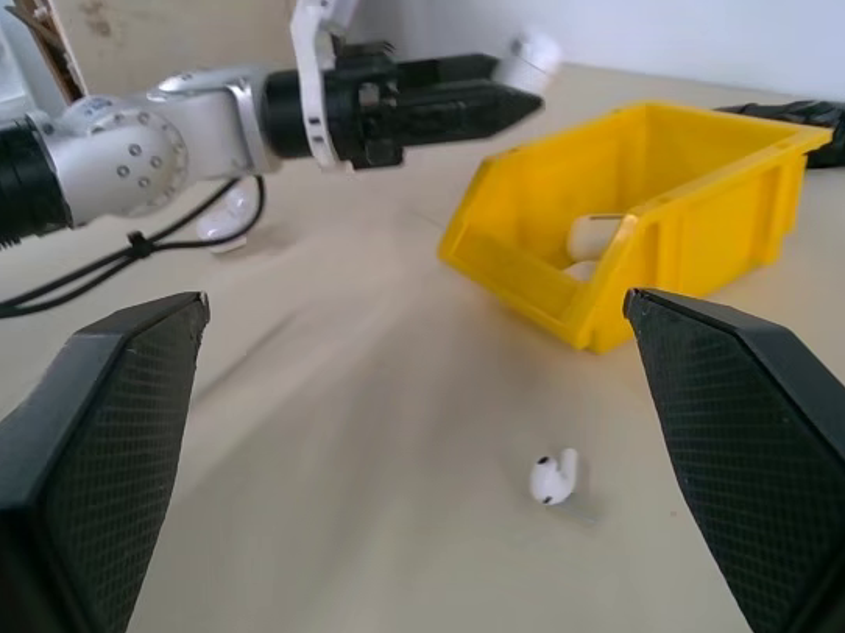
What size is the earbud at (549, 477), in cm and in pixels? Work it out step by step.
Physical span ≈ 1.7 cm
Opposite edges: (530, 477), (576, 477)
Apparent span = 576 - 530 = 46 px
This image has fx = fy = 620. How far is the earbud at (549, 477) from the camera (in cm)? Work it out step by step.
Depth = focal length * physical span / apparent span = 620 * 1.7 / 46 = 22.9 cm
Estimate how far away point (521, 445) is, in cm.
26.7
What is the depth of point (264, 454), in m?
0.288
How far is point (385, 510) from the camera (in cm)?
24.9
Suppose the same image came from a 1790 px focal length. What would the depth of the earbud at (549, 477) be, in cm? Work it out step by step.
Depth = focal length * physical span / apparent span = 1790 * 1.7 / 46 = 66.2 cm
